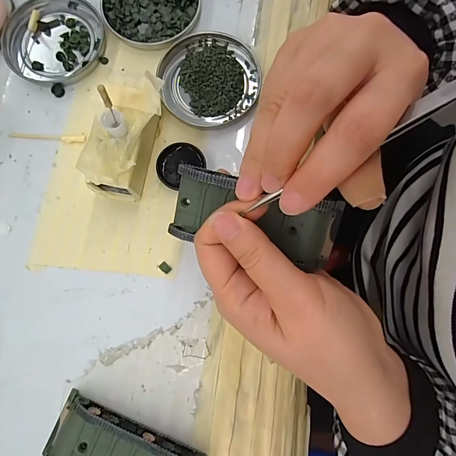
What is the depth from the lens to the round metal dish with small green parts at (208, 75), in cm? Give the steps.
Edges: (157, 76), (261, 76)
Real span across the view ≈ 8.2 cm
Span in the image = 261 − 157 = 104 px
Focal length ≈ 340 px
Distance from the camera = focal length × real span / span in the image = 340 × 8.2 / 104 = 26.8 cm
